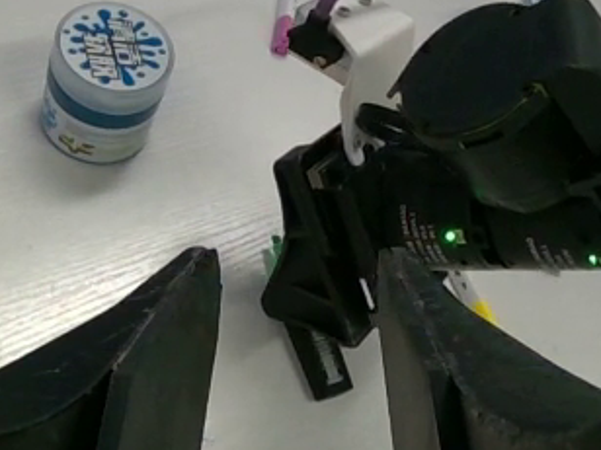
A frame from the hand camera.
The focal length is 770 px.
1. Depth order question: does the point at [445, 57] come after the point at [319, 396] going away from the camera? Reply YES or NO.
NO
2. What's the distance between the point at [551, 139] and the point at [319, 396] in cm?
22.3 centimetres
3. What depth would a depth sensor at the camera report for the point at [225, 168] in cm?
47.7 centimetres
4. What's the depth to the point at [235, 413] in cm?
40.8 centimetres
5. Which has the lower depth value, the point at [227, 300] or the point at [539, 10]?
the point at [539, 10]
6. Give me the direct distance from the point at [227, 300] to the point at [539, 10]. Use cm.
25.1 centimetres
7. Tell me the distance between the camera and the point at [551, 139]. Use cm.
25.3 centimetres
